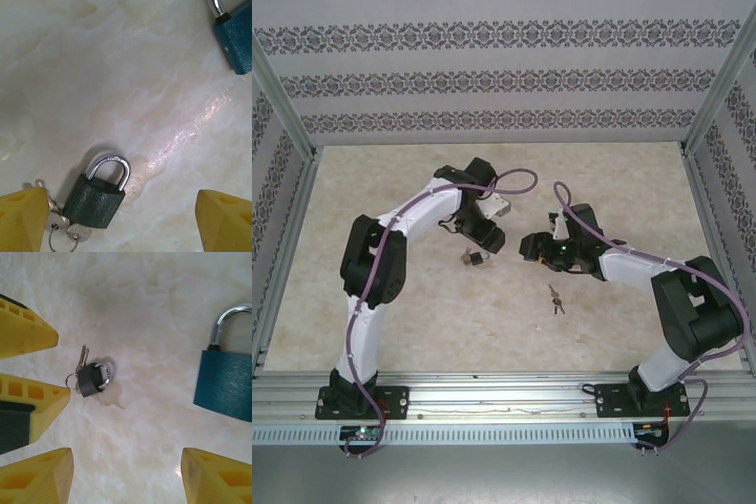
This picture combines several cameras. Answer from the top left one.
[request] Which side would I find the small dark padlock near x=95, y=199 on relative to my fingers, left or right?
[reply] Left
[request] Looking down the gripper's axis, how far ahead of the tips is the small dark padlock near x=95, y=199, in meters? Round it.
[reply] 0.03 meters
